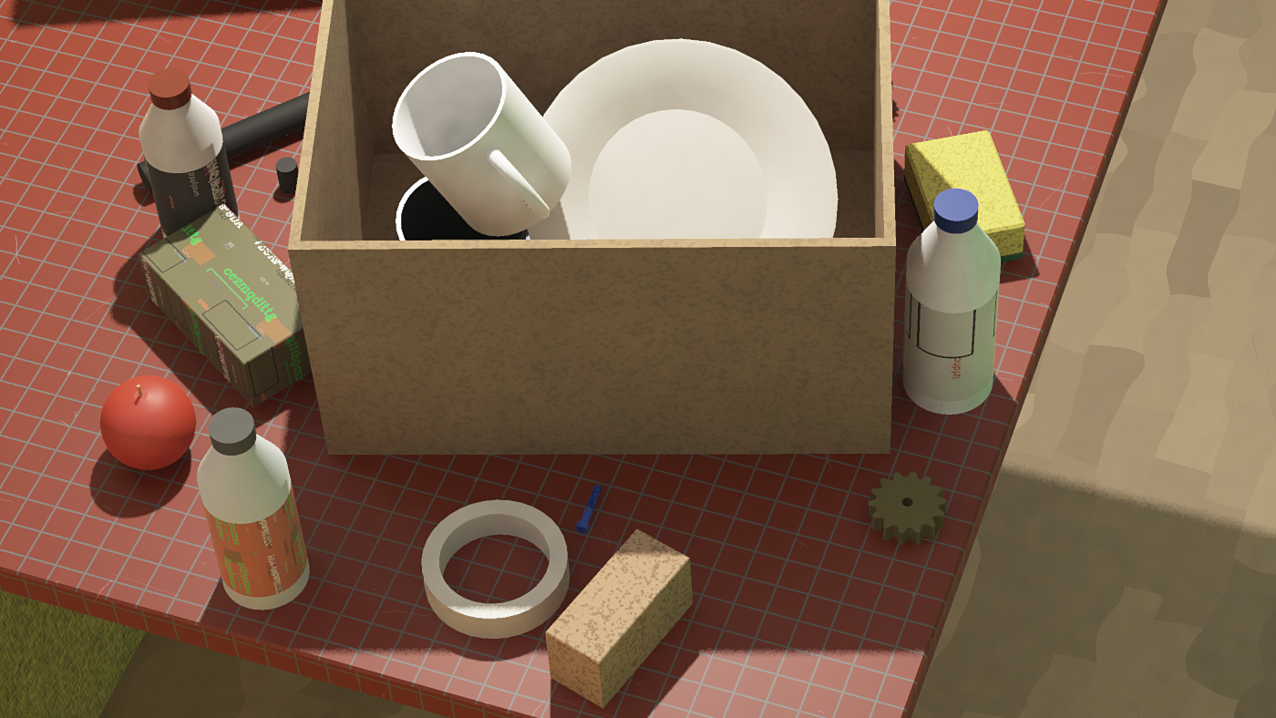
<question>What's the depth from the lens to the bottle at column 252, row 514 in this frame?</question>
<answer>6.7 ft</answer>
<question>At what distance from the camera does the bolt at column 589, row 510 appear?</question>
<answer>7.1 ft</answer>
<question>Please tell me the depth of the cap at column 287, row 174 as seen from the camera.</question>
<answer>7.7 ft</answer>
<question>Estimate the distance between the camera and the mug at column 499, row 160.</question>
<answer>6.7 ft</answer>
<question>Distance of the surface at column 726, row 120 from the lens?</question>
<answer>7.2 ft</answer>
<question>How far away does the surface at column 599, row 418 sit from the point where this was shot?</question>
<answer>7.1 ft</answer>
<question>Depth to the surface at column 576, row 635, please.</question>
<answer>6.7 ft</answer>
